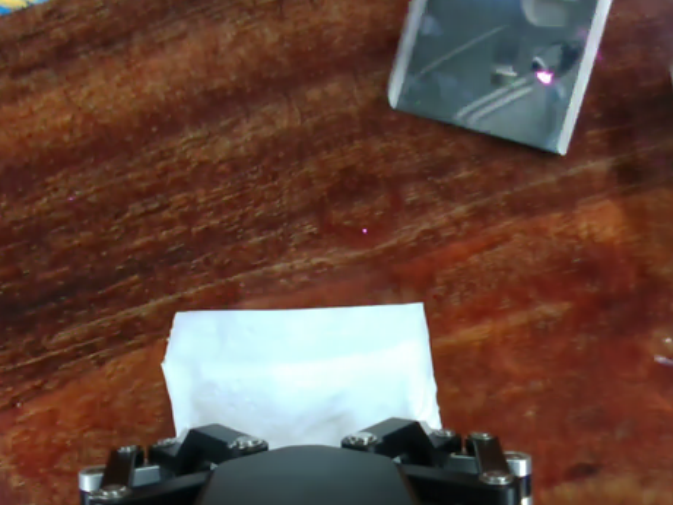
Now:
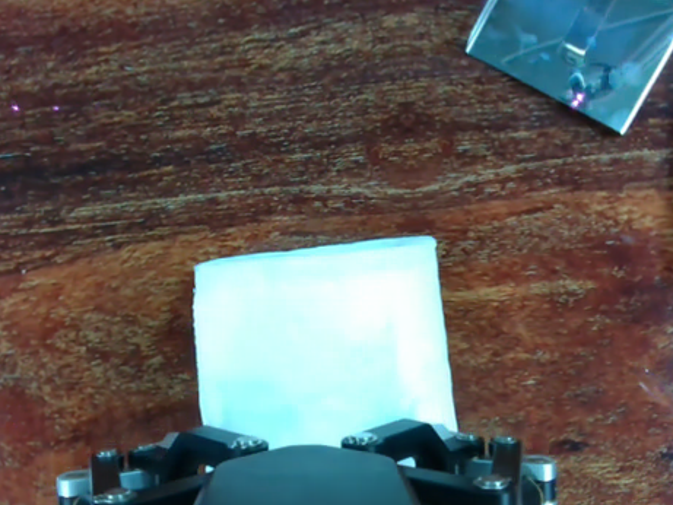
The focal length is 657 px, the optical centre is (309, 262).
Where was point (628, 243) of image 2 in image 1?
[595, 257]
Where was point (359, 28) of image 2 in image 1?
[286, 107]
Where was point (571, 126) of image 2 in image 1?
[510, 156]
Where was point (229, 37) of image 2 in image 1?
[165, 142]
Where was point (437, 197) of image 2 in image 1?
[397, 251]
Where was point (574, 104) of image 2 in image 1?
[508, 133]
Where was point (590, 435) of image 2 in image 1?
[601, 455]
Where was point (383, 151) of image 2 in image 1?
[335, 217]
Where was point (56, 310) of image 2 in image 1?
[56, 435]
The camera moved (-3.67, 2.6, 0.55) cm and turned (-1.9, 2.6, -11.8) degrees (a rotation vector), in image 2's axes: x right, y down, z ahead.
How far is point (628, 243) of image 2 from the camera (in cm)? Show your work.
Match in image 1: (595, 257)
Lens distortion: small
With the camera's turn undone = (595, 257) rotated by (1.9, -2.6, 11.8) degrees = (558, 290)
Parallax in x = 558 - 628 = -70 px
Pixels from centre = 558 - 309 = 249 px
Depth = (focal length * move right - pixels from centre * move ahead) / parallax = (657 * (-3.67) - 249 * 0.55) / (-70) = (-2411.19 - 136.95) / (-70) = -2548.14 / (-70) = 36.4 cm
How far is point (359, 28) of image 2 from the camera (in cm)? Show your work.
Match in image 1: (286, 107)
Lens distortion: small
With the camera's turn undone = (286, 107) rotated by (1.9, -2.6, 11.8) degrees = (291, 79)
Parallax in x = 291 - 359 = -68 px
Pixels from centre = 291 - 309 = -18 px
Depth = (focal length * move right - pixels from centre * move ahead) / parallax = (657 * (-3.67) - (-18) * 0.55) / (-68) = (-2411.19 - (-9.9)) / (-68) = -2401.29 / (-68) = 35.3 cm
